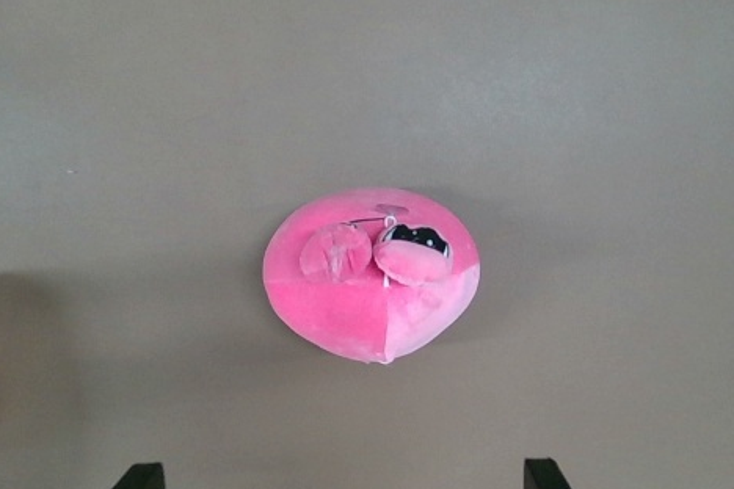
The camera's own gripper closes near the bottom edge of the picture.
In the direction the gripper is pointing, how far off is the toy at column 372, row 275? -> Looks like 287 mm.
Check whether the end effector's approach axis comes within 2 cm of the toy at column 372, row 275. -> Yes
